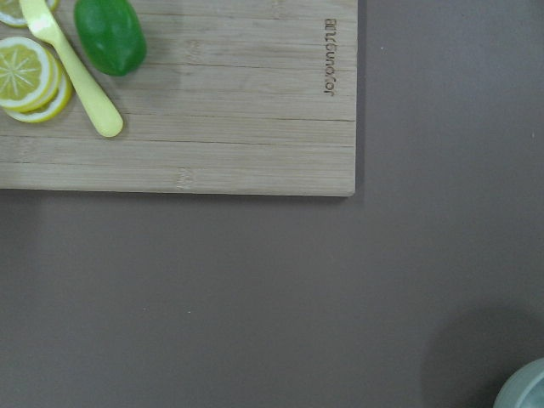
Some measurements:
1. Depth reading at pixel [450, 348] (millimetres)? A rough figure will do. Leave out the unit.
342
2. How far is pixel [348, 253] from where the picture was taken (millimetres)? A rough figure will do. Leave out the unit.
346
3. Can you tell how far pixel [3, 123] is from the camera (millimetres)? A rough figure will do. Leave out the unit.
335
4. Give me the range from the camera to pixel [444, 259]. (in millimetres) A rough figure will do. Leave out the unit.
348
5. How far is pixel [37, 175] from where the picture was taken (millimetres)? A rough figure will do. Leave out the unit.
332
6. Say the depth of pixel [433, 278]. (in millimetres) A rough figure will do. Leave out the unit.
347
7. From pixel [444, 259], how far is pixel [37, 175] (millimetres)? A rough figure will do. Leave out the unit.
357
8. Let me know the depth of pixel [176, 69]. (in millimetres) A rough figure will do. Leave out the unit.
345
